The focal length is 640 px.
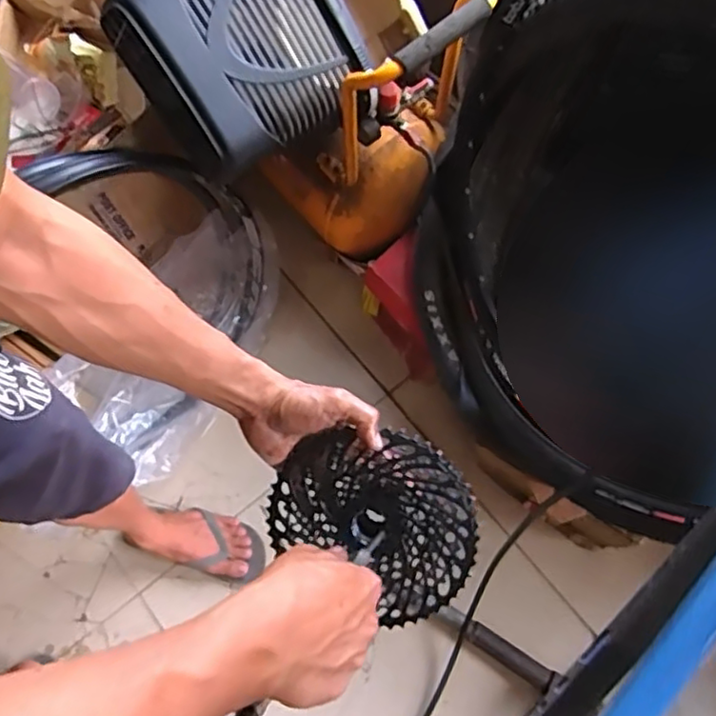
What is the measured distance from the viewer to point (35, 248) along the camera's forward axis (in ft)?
1.32

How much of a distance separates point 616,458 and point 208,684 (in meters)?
0.88

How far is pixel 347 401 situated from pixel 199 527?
73.1 centimetres

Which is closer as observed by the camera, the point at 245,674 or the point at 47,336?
the point at 245,674

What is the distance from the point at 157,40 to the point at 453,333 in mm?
585

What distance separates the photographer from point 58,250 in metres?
0.41

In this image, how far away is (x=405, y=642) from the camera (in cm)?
116.6

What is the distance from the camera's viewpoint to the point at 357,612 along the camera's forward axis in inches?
16.13

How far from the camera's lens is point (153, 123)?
0.91 metres

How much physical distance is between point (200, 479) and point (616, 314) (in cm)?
82.4

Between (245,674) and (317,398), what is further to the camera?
(317,398)

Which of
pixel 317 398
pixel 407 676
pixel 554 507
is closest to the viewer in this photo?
pixel 317 398

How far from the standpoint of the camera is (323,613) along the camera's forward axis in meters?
0.39

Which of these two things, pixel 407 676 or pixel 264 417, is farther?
pixel 407 676

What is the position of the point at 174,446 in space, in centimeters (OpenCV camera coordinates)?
(-35.5, 17.0, 123.2)

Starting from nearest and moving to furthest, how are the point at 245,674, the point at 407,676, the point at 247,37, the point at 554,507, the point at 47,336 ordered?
the point at 245,674, the point at 47,336, the point at 247,37, the point at 554,507, the point at 407,676

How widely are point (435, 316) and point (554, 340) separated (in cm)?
21.8

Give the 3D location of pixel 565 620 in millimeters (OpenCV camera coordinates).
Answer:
(369, 467, 1134)

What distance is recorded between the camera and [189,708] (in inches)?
13.08

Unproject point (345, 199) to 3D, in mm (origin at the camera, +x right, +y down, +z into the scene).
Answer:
(-22, -273, 1095)

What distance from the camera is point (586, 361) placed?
1063 mm

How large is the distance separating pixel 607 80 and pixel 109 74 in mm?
689

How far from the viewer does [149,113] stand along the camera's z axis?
0.90 meters
